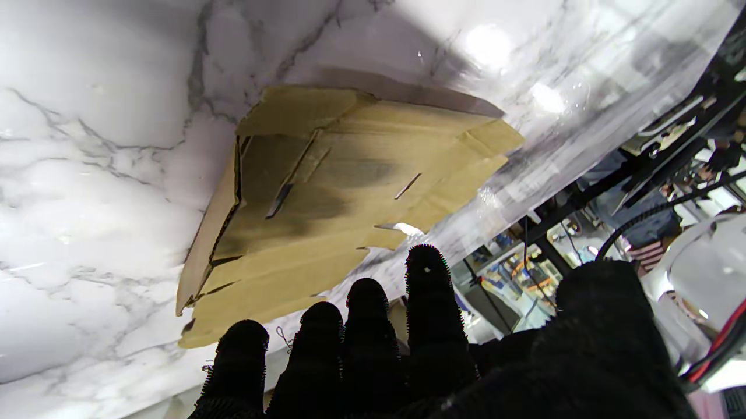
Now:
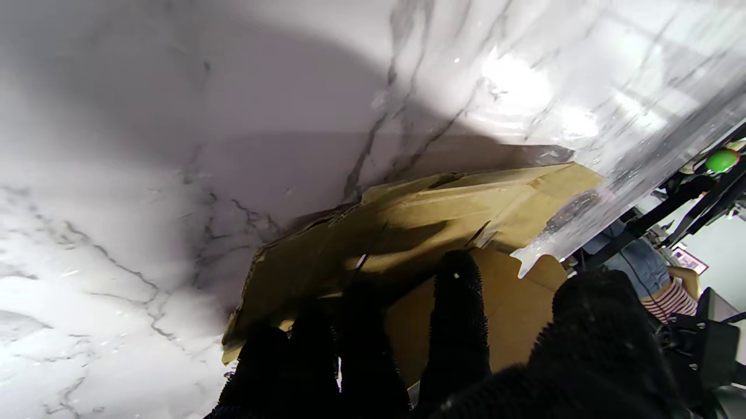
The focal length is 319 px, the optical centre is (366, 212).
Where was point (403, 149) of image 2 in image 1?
[259, 57]
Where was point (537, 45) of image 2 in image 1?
out of view
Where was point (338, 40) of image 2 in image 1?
out of view
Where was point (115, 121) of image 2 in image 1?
out of view
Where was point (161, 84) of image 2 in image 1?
out of view
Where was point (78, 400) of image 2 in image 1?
out of view
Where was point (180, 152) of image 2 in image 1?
out of view
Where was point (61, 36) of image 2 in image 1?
out of view
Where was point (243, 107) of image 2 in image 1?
out of view
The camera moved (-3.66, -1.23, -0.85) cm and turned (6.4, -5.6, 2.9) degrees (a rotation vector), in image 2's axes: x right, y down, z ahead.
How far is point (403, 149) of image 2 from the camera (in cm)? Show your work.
In image 1: (259, 57)
Lens distortion: small
Corrected for the turn = (259, 57) rotated by (-6.4, 5.6, -2.9) degrees = (290, 107)
Disparity in x = 290 − 403 = -113 px
Pixels from centre = 290 − 366 = -76 px
Depth = (focal length × move right − pixels from centre × move ahead) ÷ disparity = (319 × (-3.66) − (-76) × (-0.85)) ÷ (-113) = (-1167.54 − 64.6) ÷ (-113) = -1232.14 ÷ (-113) = 10.9 cm
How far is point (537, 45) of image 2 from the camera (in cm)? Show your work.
In image 1: out of view, so can't triangulate
Depth ≈ 10.5 cm
